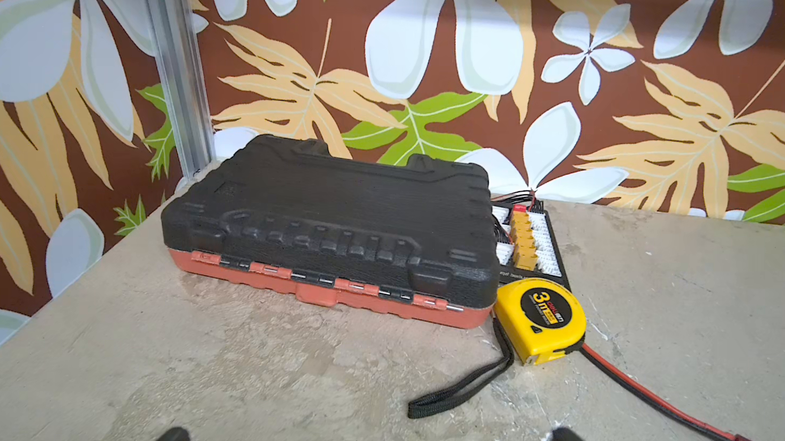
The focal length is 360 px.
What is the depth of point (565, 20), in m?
0.40
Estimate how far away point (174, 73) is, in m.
0.46
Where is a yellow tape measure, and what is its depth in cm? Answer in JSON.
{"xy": [540, 318], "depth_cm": 26.0}
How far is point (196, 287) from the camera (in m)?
0.30
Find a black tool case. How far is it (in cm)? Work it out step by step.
Pixel: (329, 229)
Opposite edges: (175, 198), (497, 251)
Size in pixels = √((497 − 175)² + (251 − 198)²) = 326 px
Actual size ≈ 25.8 cm
Distance from the camera = focal length × actual size ÷ size in pixels = 360 × 25.8 ÷ 326 = 28.5 cm
